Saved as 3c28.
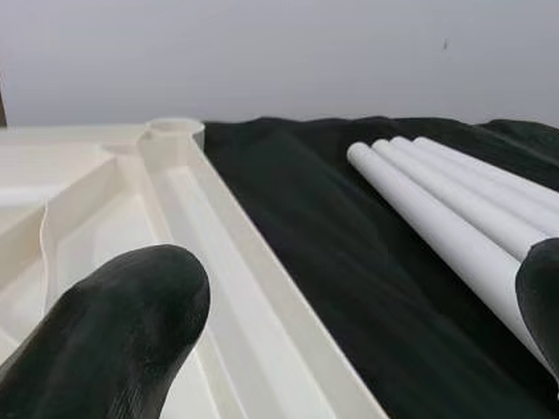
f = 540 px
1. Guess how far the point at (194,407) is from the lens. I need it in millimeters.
222
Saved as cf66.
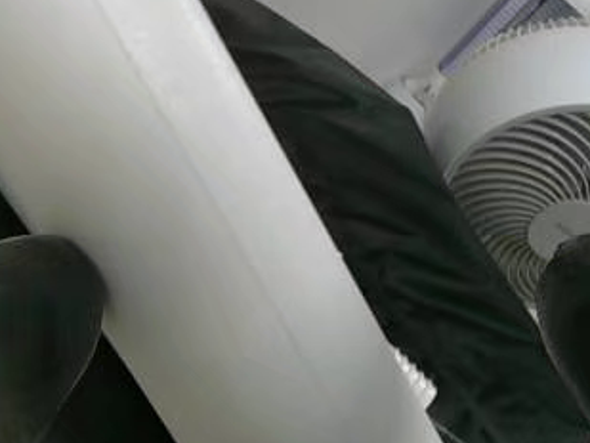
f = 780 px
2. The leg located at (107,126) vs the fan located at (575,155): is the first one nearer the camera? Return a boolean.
true
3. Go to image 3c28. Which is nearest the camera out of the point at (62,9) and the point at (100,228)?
point at (100,228)
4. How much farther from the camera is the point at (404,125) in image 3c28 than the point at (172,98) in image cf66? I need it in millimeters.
590
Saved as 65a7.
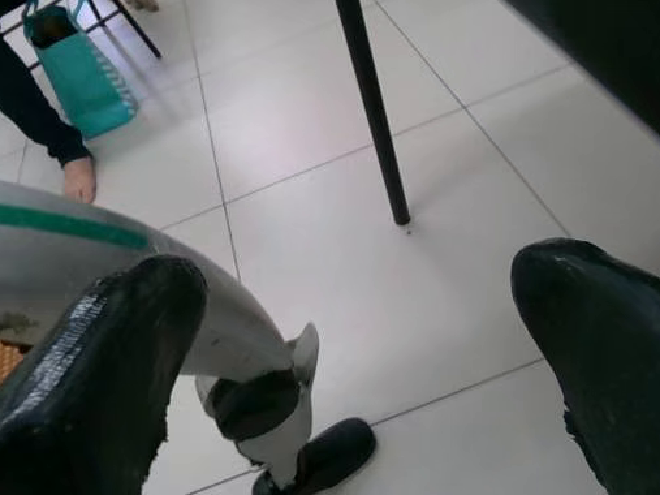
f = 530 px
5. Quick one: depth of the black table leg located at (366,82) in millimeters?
723
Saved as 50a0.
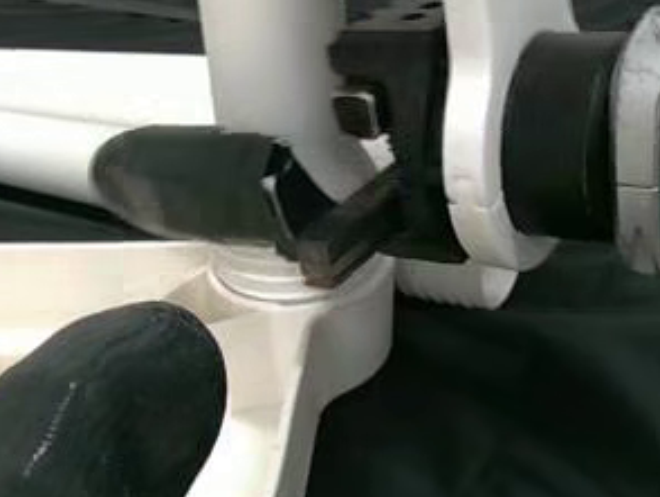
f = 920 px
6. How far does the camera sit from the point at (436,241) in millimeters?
221
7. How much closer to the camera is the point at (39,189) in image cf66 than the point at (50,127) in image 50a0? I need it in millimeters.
291
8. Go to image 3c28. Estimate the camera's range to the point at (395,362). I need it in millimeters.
252
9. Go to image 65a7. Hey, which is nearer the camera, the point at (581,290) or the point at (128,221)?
point at (581,290)
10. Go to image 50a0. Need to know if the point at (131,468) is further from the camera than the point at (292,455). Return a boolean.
false
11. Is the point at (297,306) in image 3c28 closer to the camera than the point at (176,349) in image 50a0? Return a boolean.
false
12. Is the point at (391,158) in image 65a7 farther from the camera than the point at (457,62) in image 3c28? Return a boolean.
true
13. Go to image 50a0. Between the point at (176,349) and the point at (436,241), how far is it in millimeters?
139
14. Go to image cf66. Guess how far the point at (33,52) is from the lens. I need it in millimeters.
83
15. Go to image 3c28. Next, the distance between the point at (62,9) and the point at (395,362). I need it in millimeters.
481
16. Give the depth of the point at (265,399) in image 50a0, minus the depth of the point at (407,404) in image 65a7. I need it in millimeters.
-563
